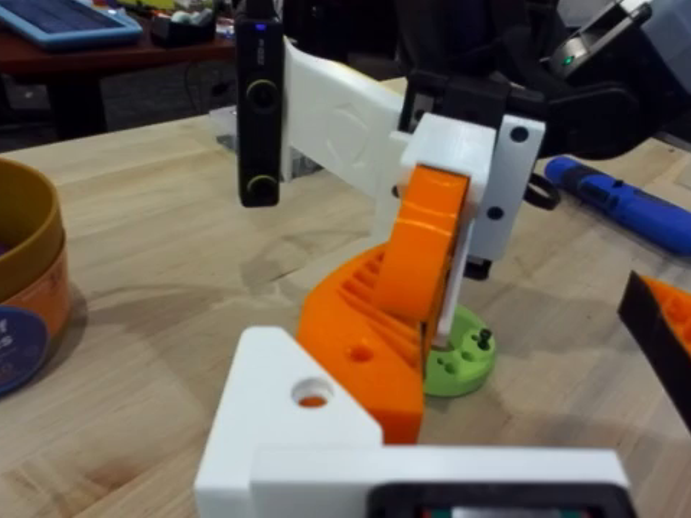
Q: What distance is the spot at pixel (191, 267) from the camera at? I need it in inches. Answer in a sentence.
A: The estimated depth of the spot at pixel (191, 267) from the camera is 17.0 inches.
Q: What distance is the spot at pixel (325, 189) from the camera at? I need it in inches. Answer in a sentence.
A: The estimated depth of the spot at pixel (325, 189) from the camera is 21.9 inches.
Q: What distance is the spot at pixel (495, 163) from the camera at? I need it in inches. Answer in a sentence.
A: The estimated depth of the spot at pixel (495, 163) from the camera is 8.4 inches.
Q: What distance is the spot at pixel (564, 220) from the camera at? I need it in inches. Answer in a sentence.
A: The estimated depth of the spot at pixel (564, 220) from the camera is 22.3 inches.
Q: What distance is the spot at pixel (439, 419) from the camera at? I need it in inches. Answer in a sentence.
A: The estimated depth of the spot at pixel (439, 419) from the camera is 13.3 inches.
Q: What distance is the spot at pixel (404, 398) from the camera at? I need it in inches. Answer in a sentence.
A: The estimated depth of the spot at pixel (404, 398) from the camera is 3.5 inches.
